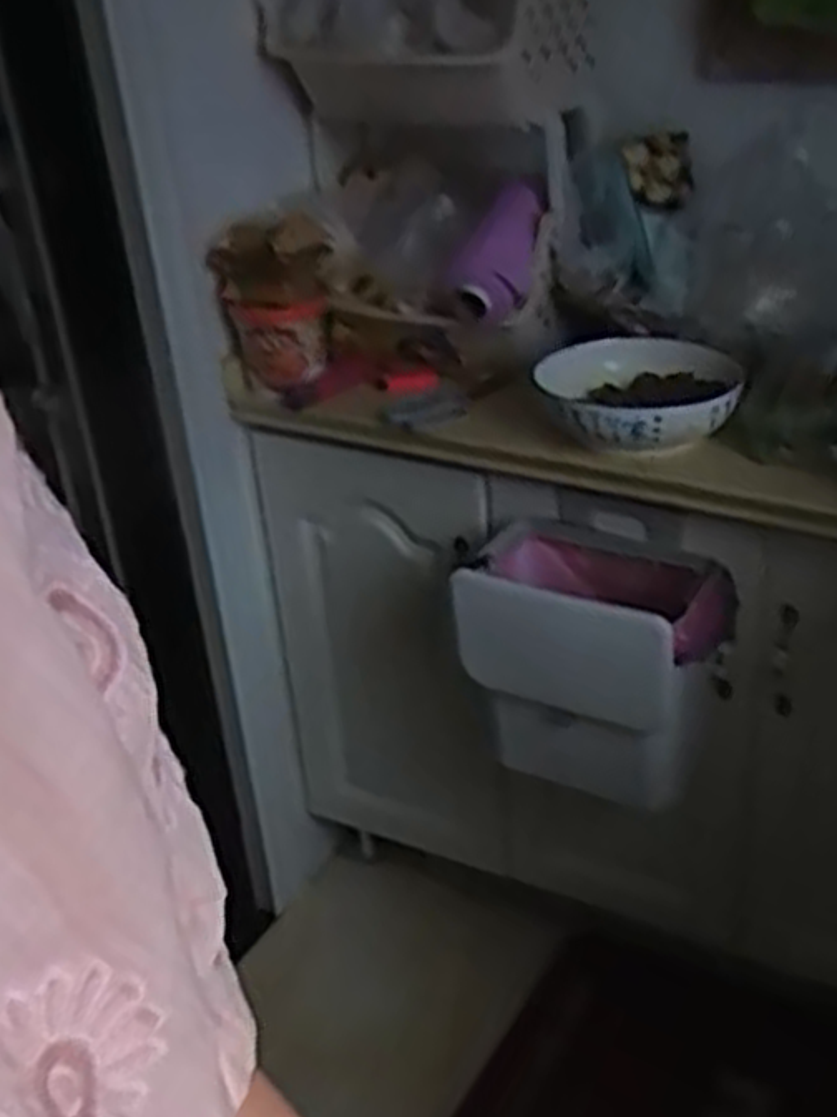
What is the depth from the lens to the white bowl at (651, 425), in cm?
131.0
